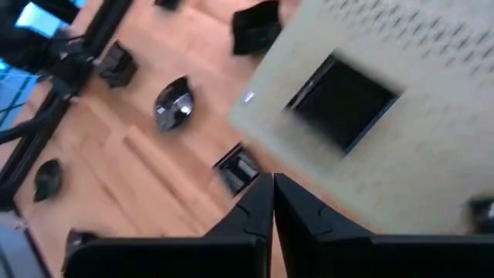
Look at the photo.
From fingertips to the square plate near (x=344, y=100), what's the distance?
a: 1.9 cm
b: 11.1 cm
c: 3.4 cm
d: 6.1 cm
b

